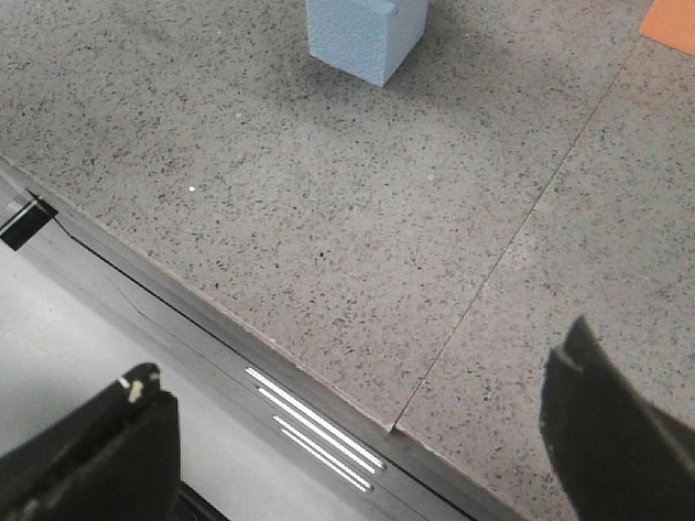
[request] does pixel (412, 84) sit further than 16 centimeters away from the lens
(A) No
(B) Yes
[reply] B
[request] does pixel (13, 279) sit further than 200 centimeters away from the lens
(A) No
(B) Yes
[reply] A
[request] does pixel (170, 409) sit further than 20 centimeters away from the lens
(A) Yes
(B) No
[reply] B
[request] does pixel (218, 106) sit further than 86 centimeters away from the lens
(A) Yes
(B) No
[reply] B
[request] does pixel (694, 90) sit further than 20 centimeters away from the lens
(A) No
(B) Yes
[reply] B
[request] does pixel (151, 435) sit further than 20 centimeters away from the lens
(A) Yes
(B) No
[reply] B
